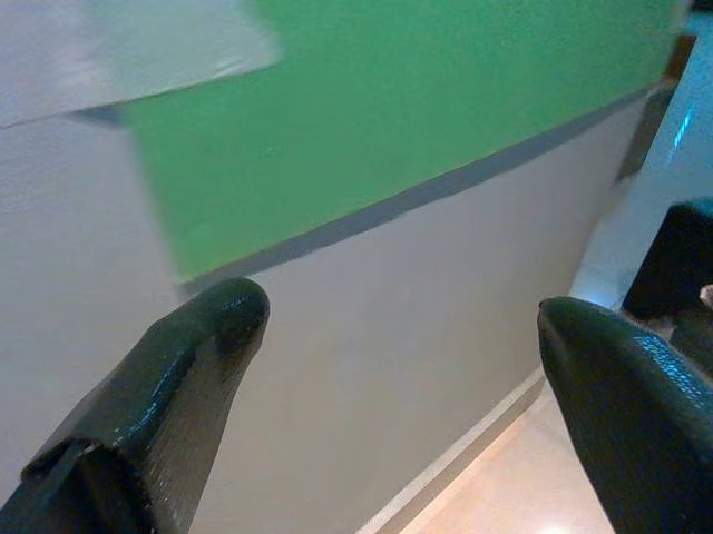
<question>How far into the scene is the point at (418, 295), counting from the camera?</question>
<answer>42.8 cm</answer>
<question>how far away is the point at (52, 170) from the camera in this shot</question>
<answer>18.4 cm</answer>
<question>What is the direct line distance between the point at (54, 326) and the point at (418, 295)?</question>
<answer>29.3 cm</answer>
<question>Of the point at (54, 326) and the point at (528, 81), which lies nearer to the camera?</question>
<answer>The point at (54, 326)</answer>
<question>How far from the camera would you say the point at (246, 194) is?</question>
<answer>24.2 cm</answer>
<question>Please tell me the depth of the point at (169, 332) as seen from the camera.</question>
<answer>7.5 cm</answer>
